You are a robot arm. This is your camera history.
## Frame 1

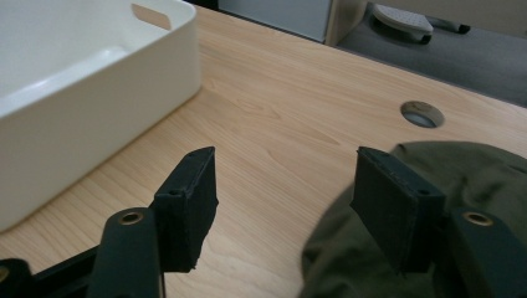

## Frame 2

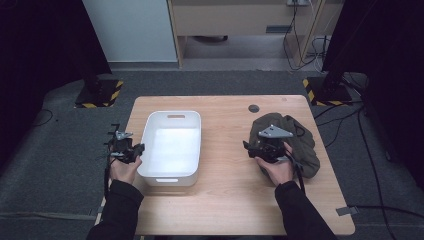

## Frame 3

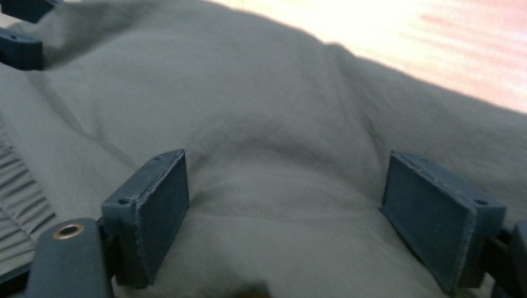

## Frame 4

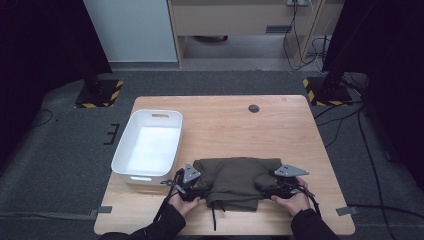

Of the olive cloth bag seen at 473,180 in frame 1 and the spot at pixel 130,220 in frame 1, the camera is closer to the spot at pixel 130,220 in frame 1.
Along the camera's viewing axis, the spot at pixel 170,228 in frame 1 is 7.0 cm out.
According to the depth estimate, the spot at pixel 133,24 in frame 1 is 36.4 cm from the camera.
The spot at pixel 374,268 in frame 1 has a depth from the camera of 16.4 cm.
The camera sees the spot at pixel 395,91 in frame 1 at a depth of 34.9 cm.
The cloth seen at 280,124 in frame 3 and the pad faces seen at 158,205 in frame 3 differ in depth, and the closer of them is the pad faces.
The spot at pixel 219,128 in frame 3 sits 14.8 cm from the camera.
